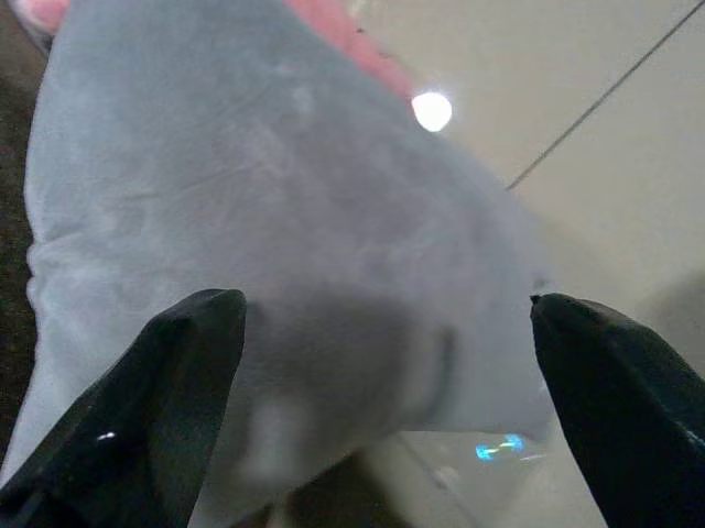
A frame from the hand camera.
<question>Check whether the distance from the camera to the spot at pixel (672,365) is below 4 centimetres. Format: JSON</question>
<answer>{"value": false}</answer>
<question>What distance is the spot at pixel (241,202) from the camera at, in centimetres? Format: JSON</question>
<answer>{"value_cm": 13.9}</answer>
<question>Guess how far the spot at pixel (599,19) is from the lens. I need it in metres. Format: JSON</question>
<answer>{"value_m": 0.470}</answer>
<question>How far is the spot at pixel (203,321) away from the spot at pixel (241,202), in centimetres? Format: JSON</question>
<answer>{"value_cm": 6.6}</answer>
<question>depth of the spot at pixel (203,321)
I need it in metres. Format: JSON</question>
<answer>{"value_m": 0.081}</answer>
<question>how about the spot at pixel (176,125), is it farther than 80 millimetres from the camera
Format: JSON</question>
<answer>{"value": true}</answer>
